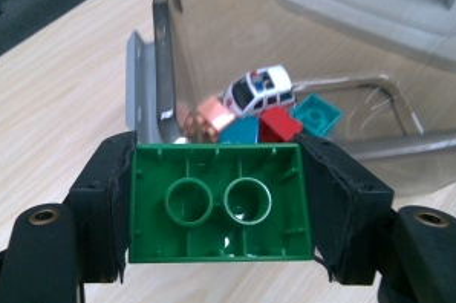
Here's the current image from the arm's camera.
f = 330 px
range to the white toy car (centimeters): 28.3
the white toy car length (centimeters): 6.1
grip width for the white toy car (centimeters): 3.7
